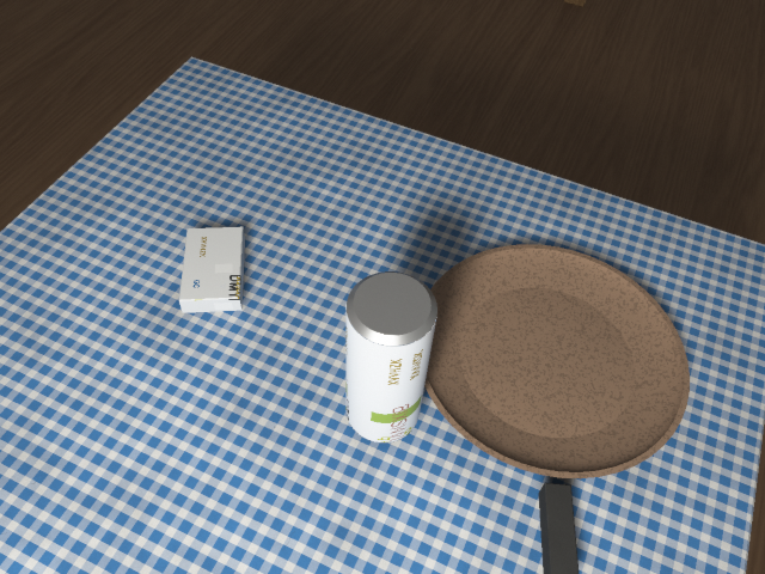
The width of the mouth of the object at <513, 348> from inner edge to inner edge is 199 millimetres.
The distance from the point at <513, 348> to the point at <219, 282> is 237 millimetres.
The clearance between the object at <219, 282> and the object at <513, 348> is 139 millimetres.
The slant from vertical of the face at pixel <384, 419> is 0°.
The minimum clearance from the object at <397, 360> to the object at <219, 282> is 116 millimetres.
